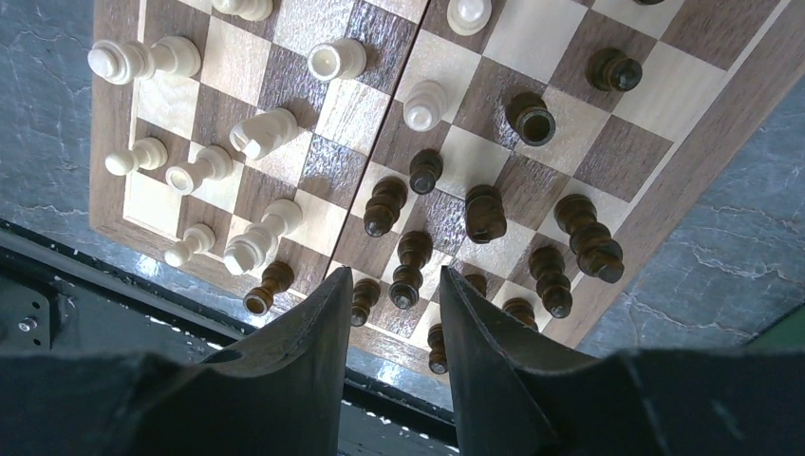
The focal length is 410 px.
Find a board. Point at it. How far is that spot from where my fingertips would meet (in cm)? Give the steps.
Where the fingertips would meet: at (395, 277), depth: about 14.9 cm
Board: at (627, 133), depth: about 17.3 cm
Ahead = object depth - fingertip depth = 17.3 - 14.9 = 2.4 cm
Right of the fingertips: about 9.9 cm
Down from the fingertips: about -5.8 cm
Total distance = sqrt(ahead^2 + right^2 + down^2) = sqrt(2.4^2 + 9.9^2 + (-5.8)^2) = 11.7 cm
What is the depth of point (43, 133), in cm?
24.8
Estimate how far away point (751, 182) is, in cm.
19.8
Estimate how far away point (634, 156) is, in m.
0.177
